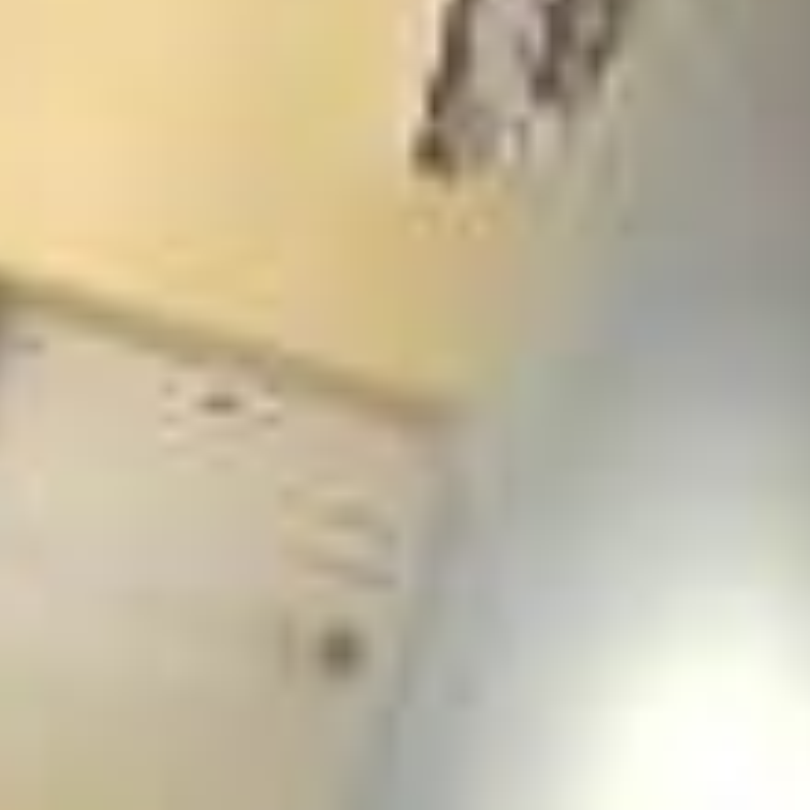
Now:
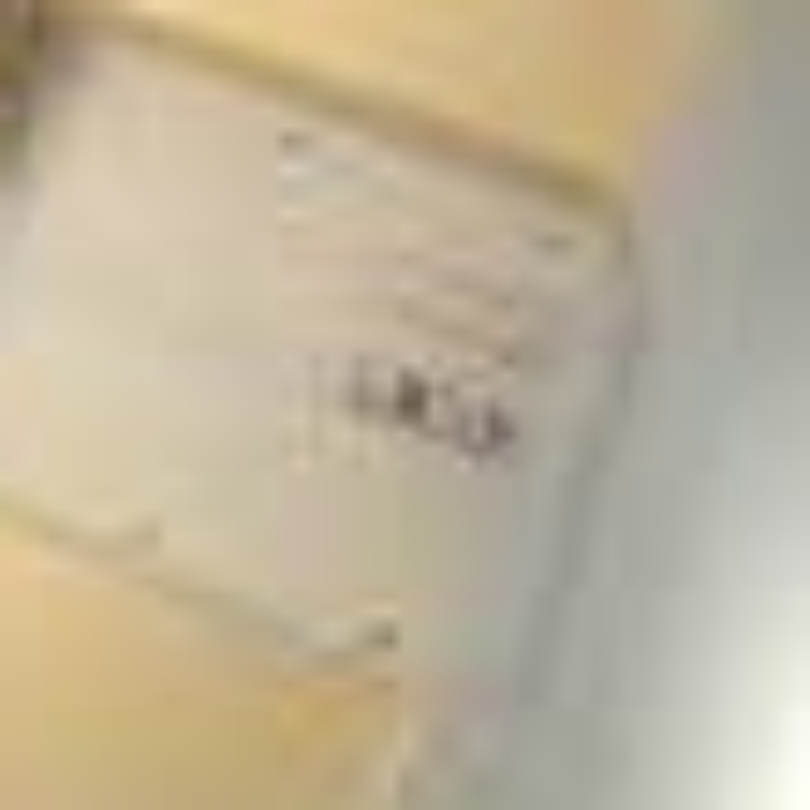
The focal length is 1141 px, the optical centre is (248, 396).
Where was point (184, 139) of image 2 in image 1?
[99, 407]
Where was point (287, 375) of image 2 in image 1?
[195, 628]
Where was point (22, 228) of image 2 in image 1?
out of view
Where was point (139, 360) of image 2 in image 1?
[63, 619]
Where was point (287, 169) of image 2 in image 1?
[205, 427]
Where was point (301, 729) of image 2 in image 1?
out of view
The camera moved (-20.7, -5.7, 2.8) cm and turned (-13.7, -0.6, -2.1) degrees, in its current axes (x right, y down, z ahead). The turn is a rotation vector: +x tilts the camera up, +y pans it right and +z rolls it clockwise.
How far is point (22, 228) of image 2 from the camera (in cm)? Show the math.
Same point in image 1: out of view, so can't triangulate
Estimated depth ~ 366.6 cm
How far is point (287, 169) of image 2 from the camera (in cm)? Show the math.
Same point in image 1: (205, 427)
Lens distortion: small
Without the rotation = (205, 427) rotated by (13.7, 0.6, 2.1) degrees = (220, 149)
Disparity in x = 220 - 287 = -67 px
Pixels from centre = 220 - 248 = -28 px
Depth = (focal length * move right - pixels from centre * move ahead) / disparity = (1141 * (-20.7) - (-28) * 2.8) / (-67) = (-23618.7 - (-78.4)) / (-67) = -23540.3 / (-67) = 351.3 cm
